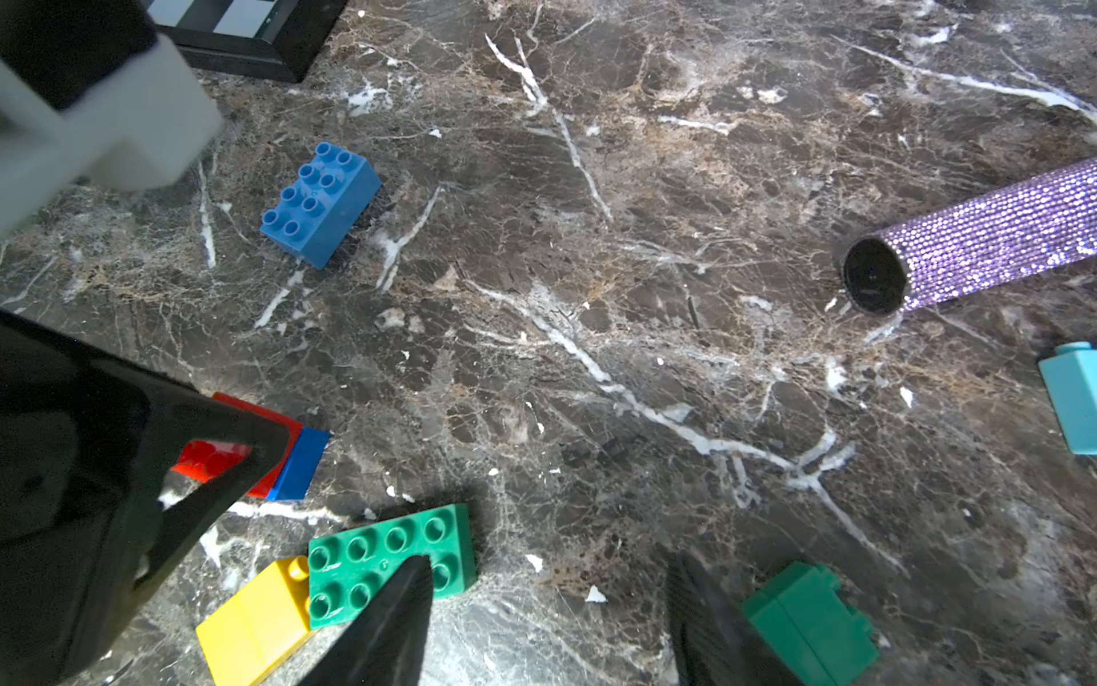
how far and which way, in camera directions (left/right, up/down, forward/back), is the yellow brick at pixel [257, 627] from the small blue brick at pixel [337, 184]? Report lengths in cm.
Answer: 0.4 cm to the left, 19.5 cm down, 5.6 cm back
Hey, how would you shift the purple microphone at pixel [988, 241] so it ends up where the dark blue lego brick at pixel [291, 487] is? Use the camera's left/right, up/down and forward/back. Report lengths in cm.
Answer: 29.7 cm to the left, 10.0 cm down, 1.7 cm forward
